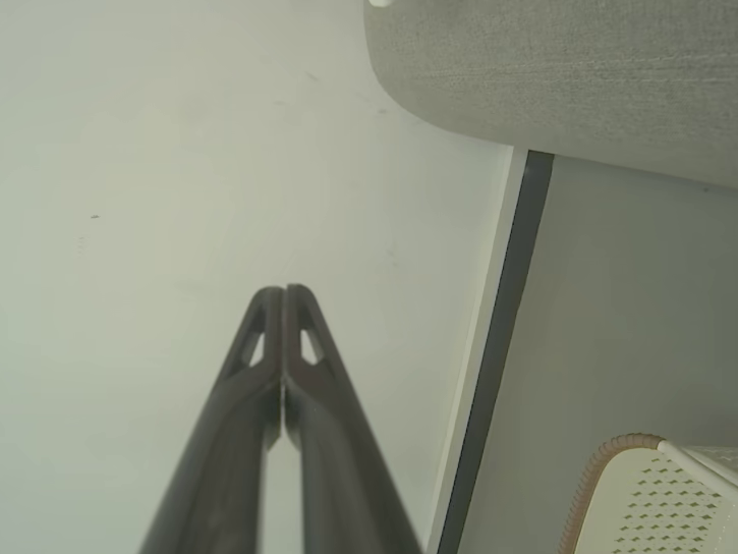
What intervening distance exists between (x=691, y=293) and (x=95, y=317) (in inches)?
26.39

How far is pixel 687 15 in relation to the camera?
0.187 m

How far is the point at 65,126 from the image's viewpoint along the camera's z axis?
0.523m

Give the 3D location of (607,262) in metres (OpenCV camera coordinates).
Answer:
(0.277, -0.017, 0.620)

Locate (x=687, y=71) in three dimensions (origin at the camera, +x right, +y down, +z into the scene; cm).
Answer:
(11.9, -7.7, 20.0)

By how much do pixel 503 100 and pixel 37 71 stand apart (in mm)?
489

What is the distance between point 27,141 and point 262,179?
0.270m

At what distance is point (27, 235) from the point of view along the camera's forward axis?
0.541 metres

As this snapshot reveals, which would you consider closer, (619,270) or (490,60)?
(490,60)

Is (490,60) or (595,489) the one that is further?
(595,489)

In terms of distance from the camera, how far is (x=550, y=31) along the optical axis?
0.810ft

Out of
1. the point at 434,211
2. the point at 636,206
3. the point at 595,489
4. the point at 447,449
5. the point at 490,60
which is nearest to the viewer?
the point at 490,60

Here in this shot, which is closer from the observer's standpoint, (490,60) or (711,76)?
(711,76)

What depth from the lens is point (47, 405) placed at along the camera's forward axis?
607 mm

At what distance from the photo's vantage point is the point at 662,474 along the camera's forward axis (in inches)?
18.95

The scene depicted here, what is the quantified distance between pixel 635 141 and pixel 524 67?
0.067 metres

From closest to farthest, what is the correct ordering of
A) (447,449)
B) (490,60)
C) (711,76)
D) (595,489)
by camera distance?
1. (711,76)
2. (490,60)
3. (595,489)
4. (447,449)

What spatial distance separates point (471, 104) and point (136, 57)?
0.392 metres

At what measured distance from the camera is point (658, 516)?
1.640 feet

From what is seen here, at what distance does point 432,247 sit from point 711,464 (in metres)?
0.416

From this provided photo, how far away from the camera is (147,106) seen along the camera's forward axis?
545 mm

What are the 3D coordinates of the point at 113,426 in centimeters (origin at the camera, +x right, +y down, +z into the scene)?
(-35.3, 20.7, 64.6)

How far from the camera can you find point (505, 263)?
765 millimetres
